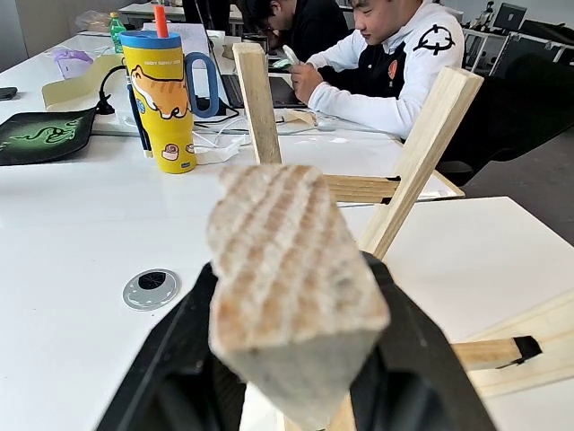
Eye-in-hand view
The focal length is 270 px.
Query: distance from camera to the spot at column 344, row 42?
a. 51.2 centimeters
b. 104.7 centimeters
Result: b. 104.7 centimeters
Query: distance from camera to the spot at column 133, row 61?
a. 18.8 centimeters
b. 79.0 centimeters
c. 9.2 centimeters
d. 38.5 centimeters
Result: d. 38.5 centimeters
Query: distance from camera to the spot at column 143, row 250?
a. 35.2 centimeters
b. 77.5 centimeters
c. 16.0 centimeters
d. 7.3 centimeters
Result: a. 35.2 centimeters
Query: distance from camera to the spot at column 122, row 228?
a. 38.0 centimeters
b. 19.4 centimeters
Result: a. 38.0 centimeters
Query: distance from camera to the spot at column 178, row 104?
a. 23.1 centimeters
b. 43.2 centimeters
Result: b. 43.2 centimeters
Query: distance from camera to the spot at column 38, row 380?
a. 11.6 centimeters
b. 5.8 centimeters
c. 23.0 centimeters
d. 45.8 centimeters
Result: c. 23.0 centimeters
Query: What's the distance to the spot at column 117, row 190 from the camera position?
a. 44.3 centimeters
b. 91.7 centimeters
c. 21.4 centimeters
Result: a. 44.3 centimeters
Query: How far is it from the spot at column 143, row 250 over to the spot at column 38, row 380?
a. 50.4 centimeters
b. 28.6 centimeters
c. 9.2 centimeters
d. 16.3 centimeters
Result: d. 16.3 centimeters
